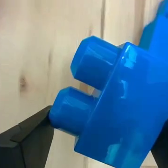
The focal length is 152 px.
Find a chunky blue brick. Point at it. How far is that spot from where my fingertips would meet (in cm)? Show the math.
Where the fingertips would meet: at (99, 111), depth ≈ 11.0 cm
Chunky blue brick: at (130, 102), depth ≈ 7.4 cm
Ahead = object depth - fingertip depth = 7.4 - 11.0 = -3.6 cm
Right of the fingertips ≈ 1.2 cm
Down from the fingertips ≈ -1.0 cm
Total distance = sqrt(ahead^2 + right^2 + down^2) = sqrt((-3.6)^2 + 1.2^2 + (-1.0)^2) = 3.9 cm
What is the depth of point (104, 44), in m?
0.077
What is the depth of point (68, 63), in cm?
16.3
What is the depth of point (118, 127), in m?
0.077
